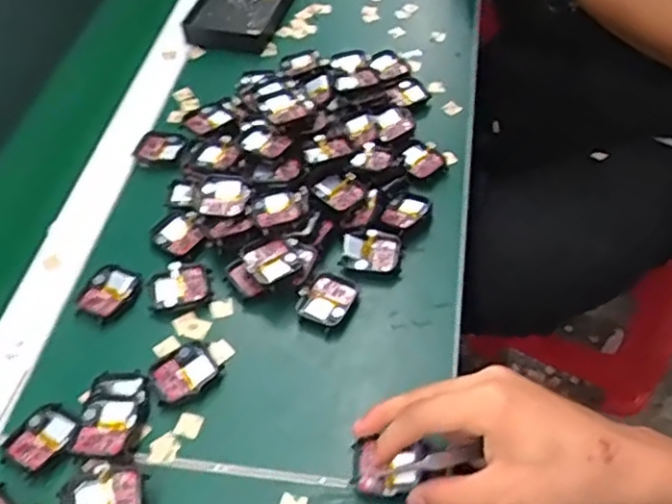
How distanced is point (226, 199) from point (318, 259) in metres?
0.089

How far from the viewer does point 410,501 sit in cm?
38.8

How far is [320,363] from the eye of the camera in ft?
1.576

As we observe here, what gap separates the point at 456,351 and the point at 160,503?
8.61 inches

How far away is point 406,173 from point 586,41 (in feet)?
1.064

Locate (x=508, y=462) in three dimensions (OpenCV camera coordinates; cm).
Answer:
(9.4, 11.5, 35.9)

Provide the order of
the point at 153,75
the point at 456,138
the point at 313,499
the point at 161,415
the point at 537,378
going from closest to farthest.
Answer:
the point at 313,499
the point at 161,415
the point at 456,138
the point at 153,75
the point at 537,378

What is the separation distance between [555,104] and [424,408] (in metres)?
0.613

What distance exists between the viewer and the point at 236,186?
53.4 centimetres

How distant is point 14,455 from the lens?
43.8cm

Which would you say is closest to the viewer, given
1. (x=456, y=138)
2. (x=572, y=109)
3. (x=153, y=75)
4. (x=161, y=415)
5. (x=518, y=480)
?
(x=518, y=480)

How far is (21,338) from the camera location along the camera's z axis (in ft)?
1.630

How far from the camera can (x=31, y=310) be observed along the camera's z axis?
0.511m

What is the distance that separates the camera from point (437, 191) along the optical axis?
55.9 cm

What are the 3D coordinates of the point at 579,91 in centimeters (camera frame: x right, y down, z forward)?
(30.3, -19.9, 81.2)

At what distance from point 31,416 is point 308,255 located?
21.7 centimetres

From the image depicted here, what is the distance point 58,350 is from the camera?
0.490 m

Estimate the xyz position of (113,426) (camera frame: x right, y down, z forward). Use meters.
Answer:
(-0.142, 0.112, 0.435)

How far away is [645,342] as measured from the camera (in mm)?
1302

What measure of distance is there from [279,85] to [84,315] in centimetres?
26.4

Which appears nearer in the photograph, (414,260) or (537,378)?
(414,260)

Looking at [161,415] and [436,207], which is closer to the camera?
[161,415]
